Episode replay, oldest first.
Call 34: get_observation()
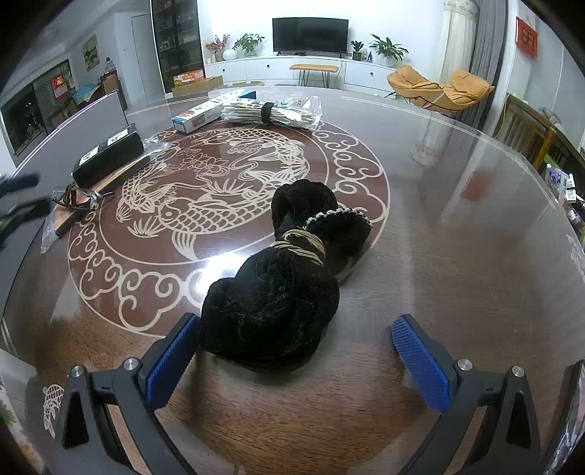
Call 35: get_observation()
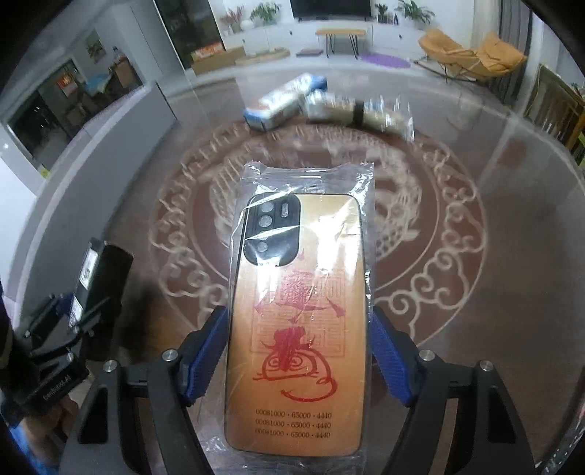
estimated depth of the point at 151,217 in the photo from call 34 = 16.7 cm
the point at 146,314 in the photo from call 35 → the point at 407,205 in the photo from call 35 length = 26.6 cm
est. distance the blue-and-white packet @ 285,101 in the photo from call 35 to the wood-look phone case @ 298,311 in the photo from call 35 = 27.2 cm
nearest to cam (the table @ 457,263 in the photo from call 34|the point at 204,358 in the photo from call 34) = the point at 204,358 in the photo from call 34
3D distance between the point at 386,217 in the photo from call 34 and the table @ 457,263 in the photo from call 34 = 6.8 cm
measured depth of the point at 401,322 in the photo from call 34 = 10.3 cm
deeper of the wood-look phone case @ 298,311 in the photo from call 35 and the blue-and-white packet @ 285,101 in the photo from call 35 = the blue-and-white packet
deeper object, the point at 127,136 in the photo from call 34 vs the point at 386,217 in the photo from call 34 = the point at 127,136 in the photo from call 34
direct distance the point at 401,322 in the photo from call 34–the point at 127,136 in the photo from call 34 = 32.6 cm
